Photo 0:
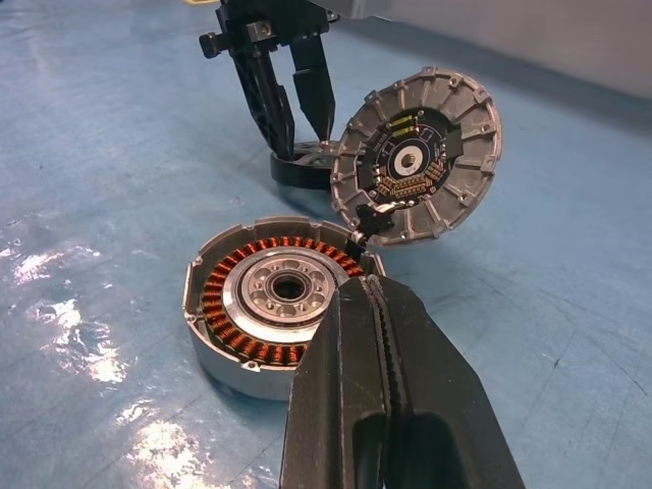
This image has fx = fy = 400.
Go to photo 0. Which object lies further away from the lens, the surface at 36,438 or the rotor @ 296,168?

the rotor @ 296,168

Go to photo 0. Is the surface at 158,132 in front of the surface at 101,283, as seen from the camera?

nope

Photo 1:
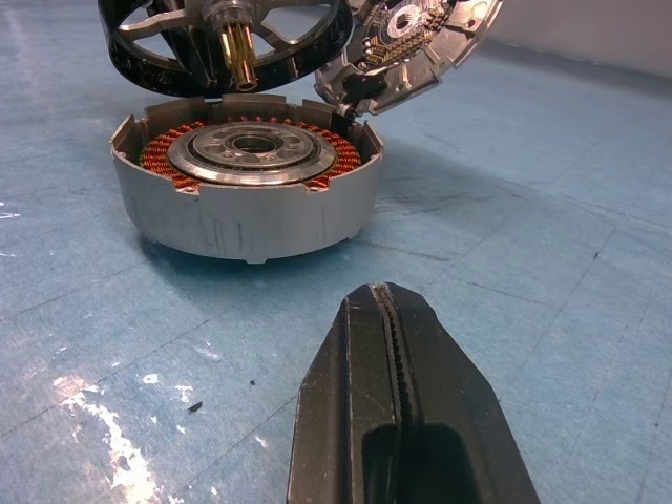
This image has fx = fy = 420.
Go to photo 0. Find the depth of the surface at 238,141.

approx. 34.6 cm

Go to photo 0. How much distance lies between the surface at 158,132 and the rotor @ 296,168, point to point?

approx. 16.0 cm

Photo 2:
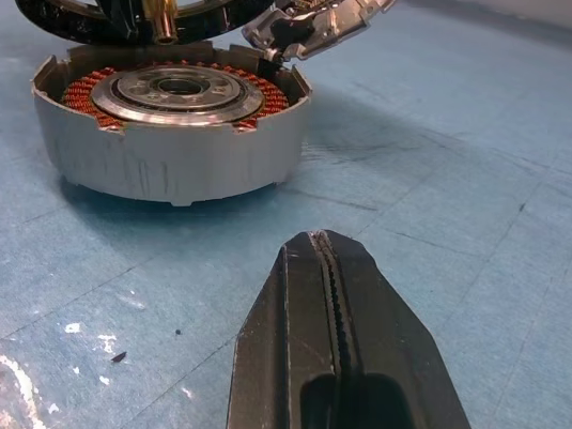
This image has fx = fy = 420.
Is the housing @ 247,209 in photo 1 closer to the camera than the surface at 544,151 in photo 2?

yep

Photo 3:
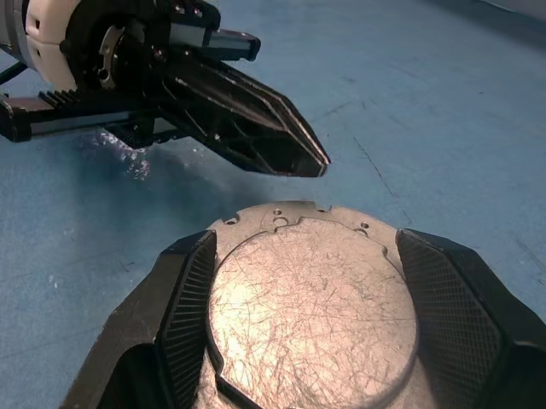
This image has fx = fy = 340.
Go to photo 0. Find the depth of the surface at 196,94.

approx. 41.2 cm

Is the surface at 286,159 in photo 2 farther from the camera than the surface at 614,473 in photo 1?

yep

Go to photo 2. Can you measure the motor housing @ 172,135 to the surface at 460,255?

approx. 10.2 cm

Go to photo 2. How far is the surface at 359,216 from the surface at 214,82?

approx. 7.5 cm

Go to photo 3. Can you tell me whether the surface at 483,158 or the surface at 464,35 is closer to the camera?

the surface at 483,158

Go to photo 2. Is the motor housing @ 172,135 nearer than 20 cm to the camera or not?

yep

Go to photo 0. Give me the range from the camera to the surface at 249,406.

approx. 17.7 cm

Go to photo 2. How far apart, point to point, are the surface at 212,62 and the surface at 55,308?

approx. 12.8 cm

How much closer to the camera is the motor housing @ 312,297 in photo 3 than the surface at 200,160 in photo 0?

22.9 cm

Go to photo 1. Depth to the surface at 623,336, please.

approx. 13.2 cm

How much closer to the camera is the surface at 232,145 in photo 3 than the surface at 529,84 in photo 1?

26.4 cm

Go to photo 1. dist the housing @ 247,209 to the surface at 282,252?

approx. 1.9 cm

